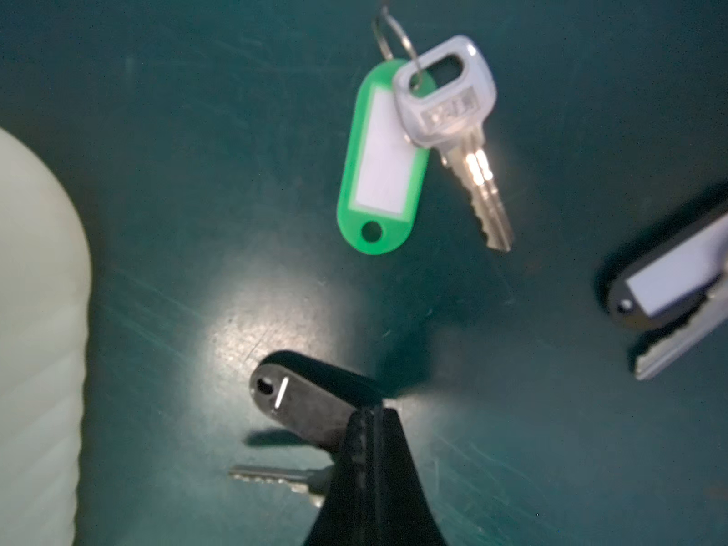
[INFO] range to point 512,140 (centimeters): 8.2
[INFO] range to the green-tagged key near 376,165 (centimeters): 8.4
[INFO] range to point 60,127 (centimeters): 9.1
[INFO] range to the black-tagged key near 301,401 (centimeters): 9.9
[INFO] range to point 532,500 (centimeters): 11.1
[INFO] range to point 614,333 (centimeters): 9.3
